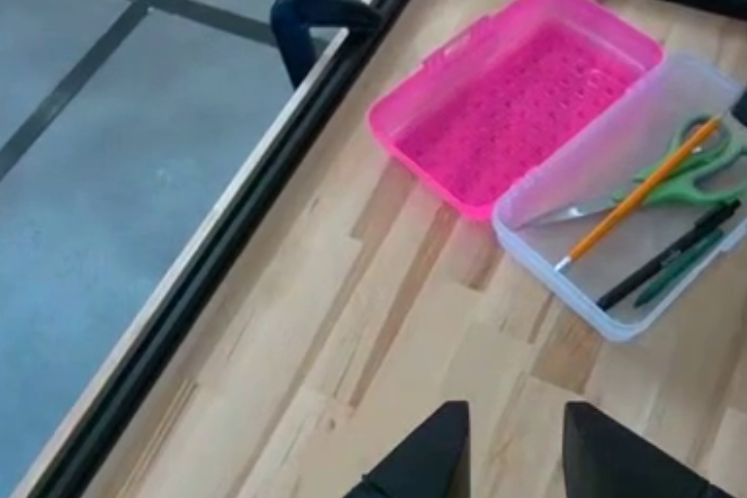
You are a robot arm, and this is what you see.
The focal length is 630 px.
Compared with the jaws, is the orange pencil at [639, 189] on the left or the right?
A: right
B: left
A
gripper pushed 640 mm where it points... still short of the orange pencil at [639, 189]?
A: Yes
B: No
B
